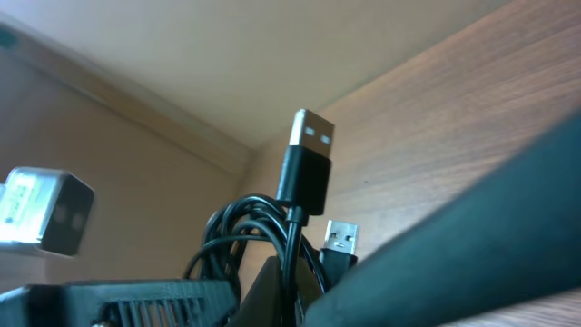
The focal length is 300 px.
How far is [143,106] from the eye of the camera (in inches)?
33.43

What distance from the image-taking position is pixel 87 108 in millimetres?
783

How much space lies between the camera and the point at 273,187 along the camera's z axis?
72.2cm

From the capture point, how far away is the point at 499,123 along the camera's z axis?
12.26 inches

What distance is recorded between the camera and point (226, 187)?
36.62 inches

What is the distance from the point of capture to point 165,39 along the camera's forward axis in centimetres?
65.2

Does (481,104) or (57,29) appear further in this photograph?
(57,29)

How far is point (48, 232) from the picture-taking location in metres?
0.151

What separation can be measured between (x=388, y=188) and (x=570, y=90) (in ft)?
0.678

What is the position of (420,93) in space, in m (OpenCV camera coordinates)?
(0.200, -0.105, 0.441)

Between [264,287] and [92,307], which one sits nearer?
[264,287]

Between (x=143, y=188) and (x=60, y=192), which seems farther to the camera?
(x=143, y=188)

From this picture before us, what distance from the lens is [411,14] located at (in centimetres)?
44.2

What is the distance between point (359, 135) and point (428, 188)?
0.192 meters

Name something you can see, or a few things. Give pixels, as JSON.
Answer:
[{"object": "black USB plug", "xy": [307, 149]}]

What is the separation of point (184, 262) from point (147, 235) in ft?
0.409

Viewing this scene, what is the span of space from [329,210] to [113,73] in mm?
730

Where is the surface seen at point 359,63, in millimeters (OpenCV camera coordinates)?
(137, -189, 557)
